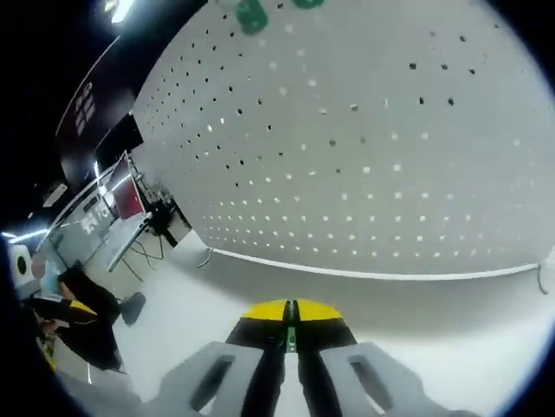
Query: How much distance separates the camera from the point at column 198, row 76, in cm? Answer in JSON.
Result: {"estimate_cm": 13.8}
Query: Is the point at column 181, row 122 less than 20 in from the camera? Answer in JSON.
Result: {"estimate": true}
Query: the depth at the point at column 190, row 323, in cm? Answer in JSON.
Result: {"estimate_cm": 24.2}
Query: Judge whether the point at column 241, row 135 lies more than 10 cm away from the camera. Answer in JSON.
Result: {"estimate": true}
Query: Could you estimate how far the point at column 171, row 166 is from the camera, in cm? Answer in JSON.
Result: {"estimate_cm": 26.5}
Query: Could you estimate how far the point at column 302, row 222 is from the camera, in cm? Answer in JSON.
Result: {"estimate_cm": 21.3}
